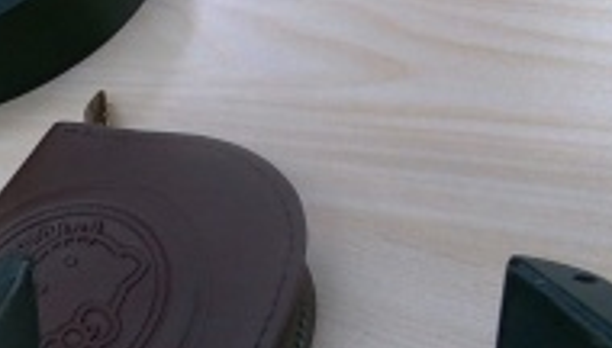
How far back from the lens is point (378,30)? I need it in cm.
22.3
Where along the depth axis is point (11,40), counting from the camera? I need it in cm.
21.2
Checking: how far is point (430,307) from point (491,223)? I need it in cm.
2.7
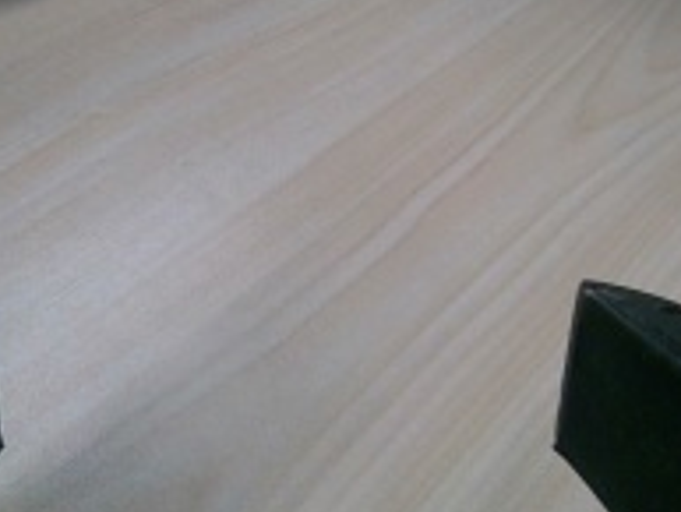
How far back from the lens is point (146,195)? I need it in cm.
16.1
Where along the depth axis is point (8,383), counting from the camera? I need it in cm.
13.1
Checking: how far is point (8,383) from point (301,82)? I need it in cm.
10.4
